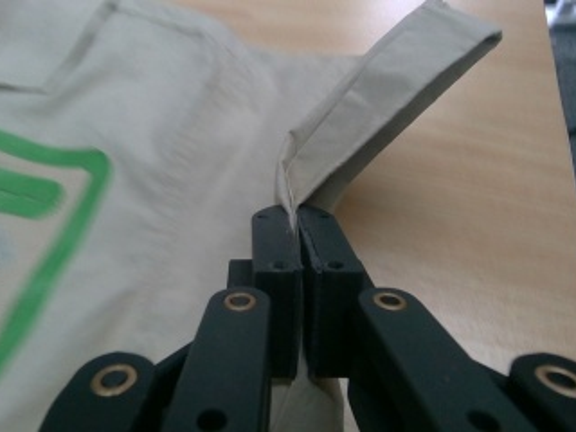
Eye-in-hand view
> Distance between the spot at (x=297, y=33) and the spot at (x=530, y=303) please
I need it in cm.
15.9 cm.
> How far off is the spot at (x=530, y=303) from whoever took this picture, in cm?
13.0 cm.
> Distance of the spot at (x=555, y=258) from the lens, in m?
0.138 m.
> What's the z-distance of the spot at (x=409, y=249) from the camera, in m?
0.139 m.
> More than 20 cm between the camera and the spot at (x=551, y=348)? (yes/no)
No.
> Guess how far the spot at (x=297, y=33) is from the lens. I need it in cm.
20.3 cm.
